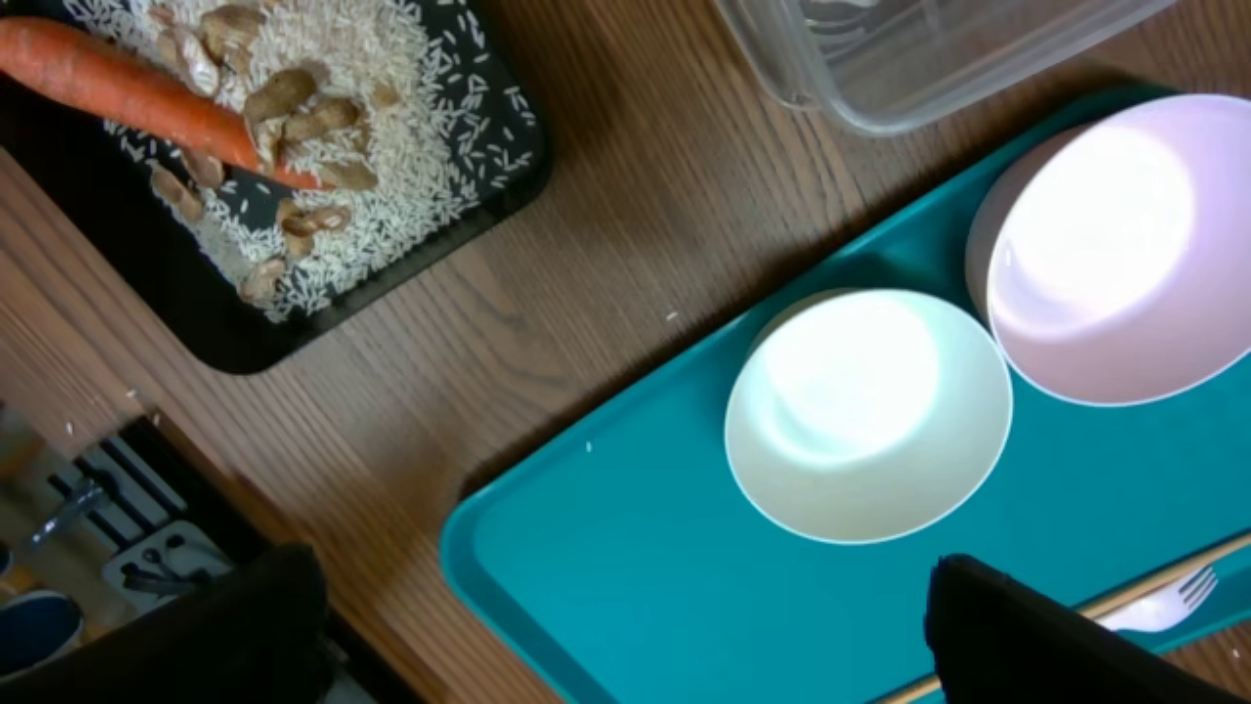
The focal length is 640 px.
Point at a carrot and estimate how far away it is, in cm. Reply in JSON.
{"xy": [63, 61], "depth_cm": 24.4}
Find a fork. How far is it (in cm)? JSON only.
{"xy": [1158, 609], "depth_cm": 34.9}
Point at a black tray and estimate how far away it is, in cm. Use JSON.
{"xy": [53, 137], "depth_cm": 27.2}
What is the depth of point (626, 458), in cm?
33.3
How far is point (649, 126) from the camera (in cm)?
27.5
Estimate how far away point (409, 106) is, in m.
0.266
